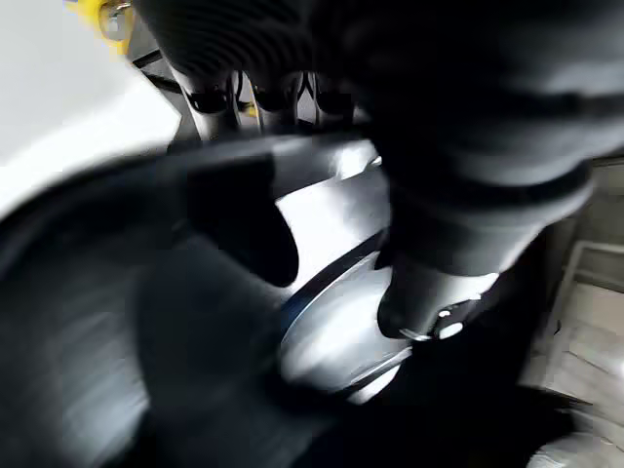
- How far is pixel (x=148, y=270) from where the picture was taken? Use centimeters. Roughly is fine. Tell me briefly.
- The estimated depth of pixel (x=148, y=270) from the camera is 11 cm.
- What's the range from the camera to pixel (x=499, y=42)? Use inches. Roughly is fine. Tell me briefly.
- Along the camera's viewing axis, pixel (x=499, y=42) is 2 in out.
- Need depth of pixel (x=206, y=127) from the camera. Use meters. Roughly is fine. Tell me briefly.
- In this image, the depth of pixel (x=206, y=127) is roughly 0.11 m.
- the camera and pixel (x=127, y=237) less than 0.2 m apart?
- Yes.
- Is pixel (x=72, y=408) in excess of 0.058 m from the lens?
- Yes.
